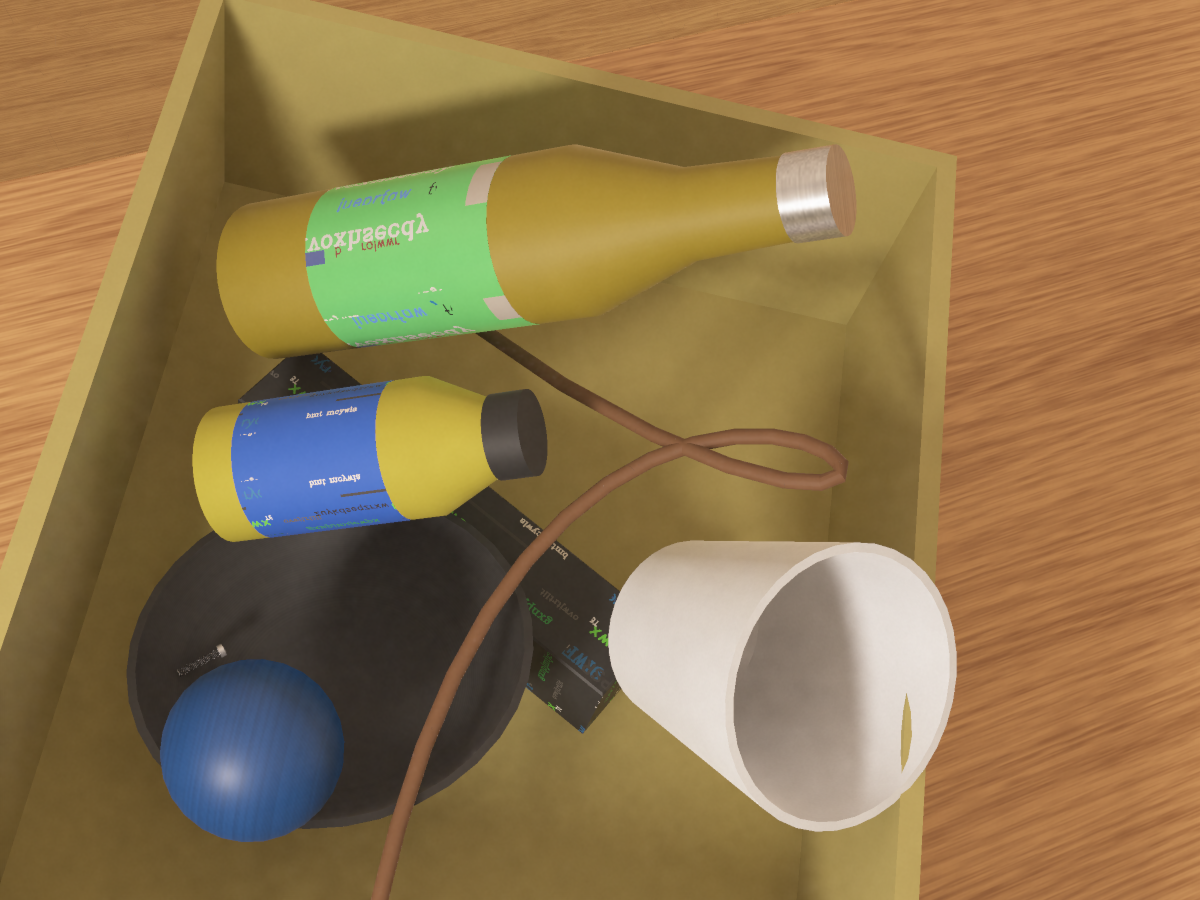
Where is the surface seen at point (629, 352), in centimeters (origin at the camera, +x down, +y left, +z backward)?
(-4.3, -1.3, -76.5)

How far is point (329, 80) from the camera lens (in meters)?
0.700

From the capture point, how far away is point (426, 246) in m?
0.604

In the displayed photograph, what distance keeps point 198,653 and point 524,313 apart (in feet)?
0.560

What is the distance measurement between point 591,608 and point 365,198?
0.172 metres

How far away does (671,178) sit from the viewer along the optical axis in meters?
0.582

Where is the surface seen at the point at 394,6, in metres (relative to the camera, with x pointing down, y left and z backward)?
(-0.505, 0.234, -1.995)

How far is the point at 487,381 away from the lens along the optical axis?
74.4 cm

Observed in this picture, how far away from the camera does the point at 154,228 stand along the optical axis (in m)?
0.629

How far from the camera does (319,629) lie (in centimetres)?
64.9

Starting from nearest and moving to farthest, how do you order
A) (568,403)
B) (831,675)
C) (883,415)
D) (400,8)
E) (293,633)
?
(831,675) < (293,633) < (883,415) < (568,403) < (400,8)

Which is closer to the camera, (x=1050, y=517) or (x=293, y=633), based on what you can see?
(x=293, y=633)

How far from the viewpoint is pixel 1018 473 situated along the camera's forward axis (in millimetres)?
776

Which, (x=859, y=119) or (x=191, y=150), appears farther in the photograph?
(x=859, y=119)

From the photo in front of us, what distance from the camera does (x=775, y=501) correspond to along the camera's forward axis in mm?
742

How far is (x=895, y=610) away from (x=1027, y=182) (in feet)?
1.162

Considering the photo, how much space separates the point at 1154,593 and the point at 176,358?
16.87 inches

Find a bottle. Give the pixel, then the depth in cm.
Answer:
(506, 242), 59.1 cm
